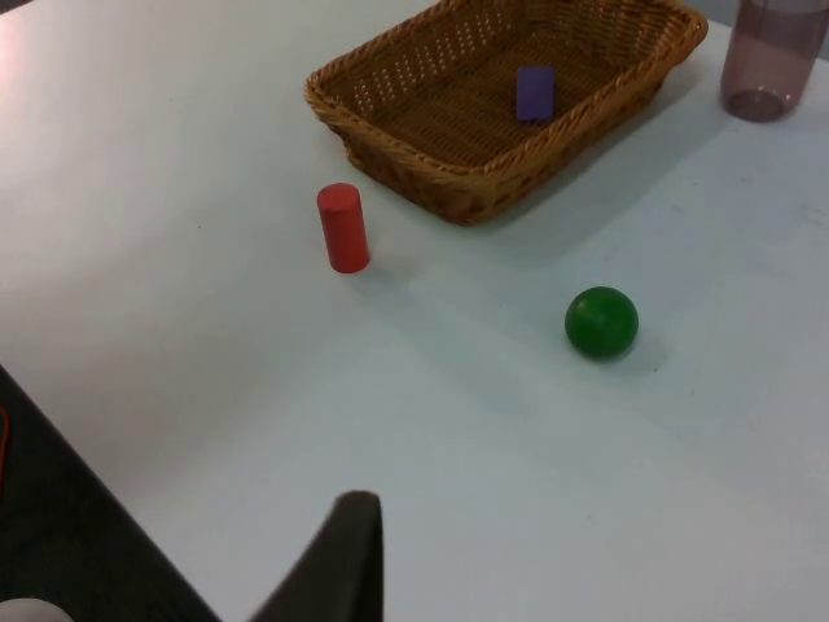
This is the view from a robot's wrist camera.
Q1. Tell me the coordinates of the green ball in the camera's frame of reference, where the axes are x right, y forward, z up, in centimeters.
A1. [11.4, 47.6, 0.9]

